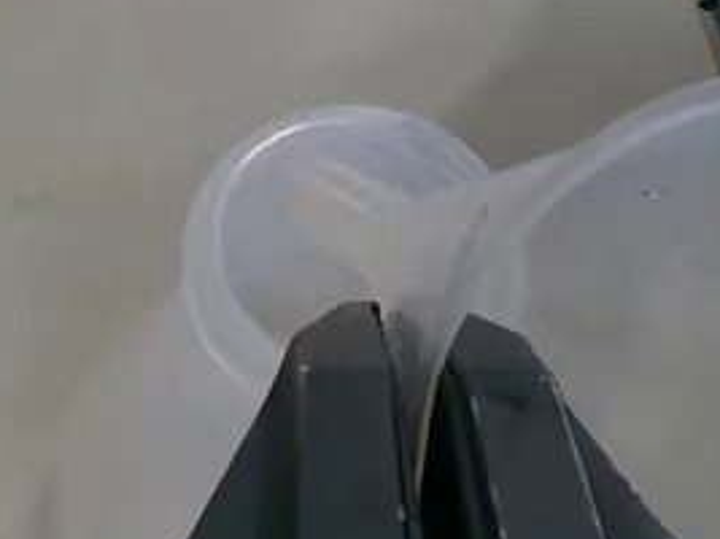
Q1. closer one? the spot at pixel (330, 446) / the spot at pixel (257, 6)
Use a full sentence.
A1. Of the spot at pixel (330, 446) and the spot at pixel (257, 6), the camera is closer to the spot at pixel (330, 446).

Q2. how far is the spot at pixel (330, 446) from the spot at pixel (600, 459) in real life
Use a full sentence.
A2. The straight-line distance between the spot at pixel (600, 459) and the spot at pixel (330, 446) is 0.018 metres.

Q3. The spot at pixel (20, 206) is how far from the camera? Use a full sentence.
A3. The camera sees the spot at pixel (20, 206) at a depth of 0.260 metres.

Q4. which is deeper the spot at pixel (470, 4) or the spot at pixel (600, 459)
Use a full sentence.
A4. Of the two, the spot at pixel (470, 4) and the spot at pixel (600, 459), the farther is the spot at pixel (470, 4).

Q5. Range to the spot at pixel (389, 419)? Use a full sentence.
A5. Seen from the camera, the spot at pixel (389, 419) lies at a depth of 0.072 metres.

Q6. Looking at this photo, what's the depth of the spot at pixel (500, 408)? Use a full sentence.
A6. The camera is separated from the spot at pixel (500, 408) by 0.074 metres.

